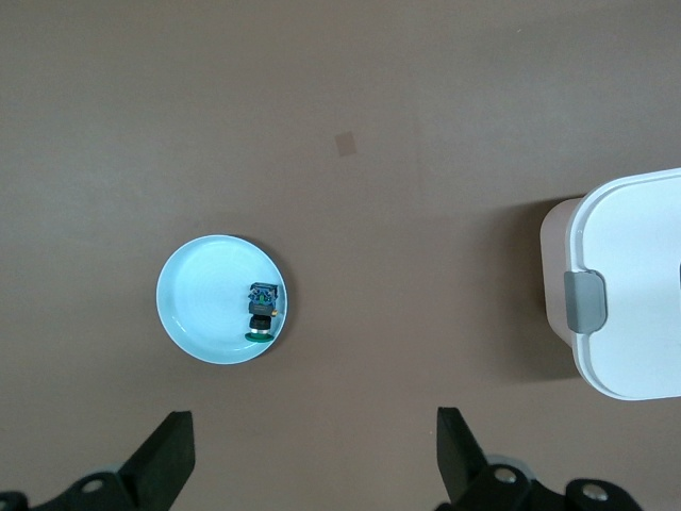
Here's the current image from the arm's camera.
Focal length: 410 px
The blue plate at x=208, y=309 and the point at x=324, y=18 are 42.5 centimetres apart.
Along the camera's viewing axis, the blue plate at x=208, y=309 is 59.0 centimetres out.
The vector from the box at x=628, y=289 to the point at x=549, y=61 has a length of 31.2 centimetres.
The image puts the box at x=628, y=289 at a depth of 41.1 centimetres.
